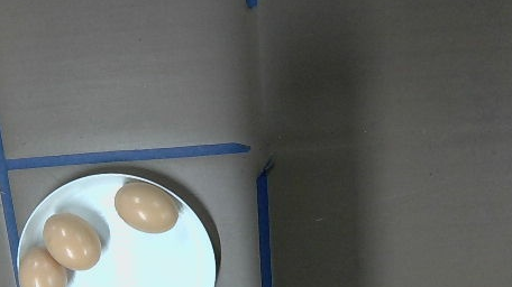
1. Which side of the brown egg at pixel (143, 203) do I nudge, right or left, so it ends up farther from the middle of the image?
right
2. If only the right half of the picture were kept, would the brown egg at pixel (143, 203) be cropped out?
yes
